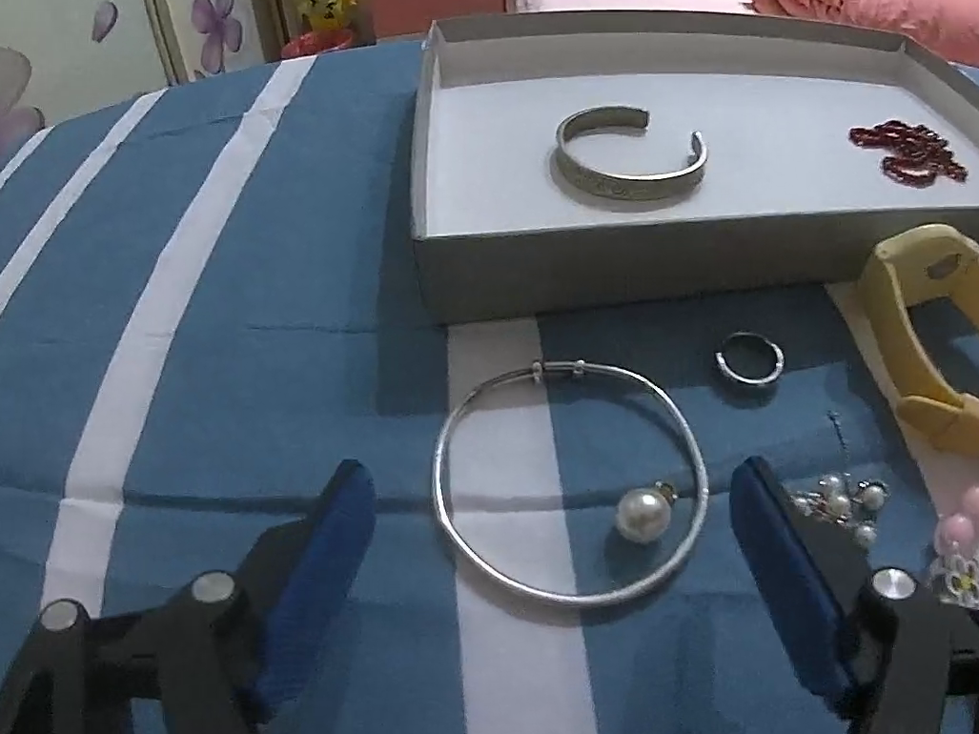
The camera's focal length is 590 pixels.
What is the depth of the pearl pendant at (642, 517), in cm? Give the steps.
Real span ≈ 1.4 cm
Edge pixels: (636, 542), (650, 486)
Span in the image = √((650 − 636)² + (542 − 486)²) = 58 px
Depth = focal length × real span / span in the image = 590 × 1.4 / 58 = 14.2 cm
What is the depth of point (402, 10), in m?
1.681
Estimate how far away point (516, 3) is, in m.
1.537
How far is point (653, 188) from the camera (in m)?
0.224
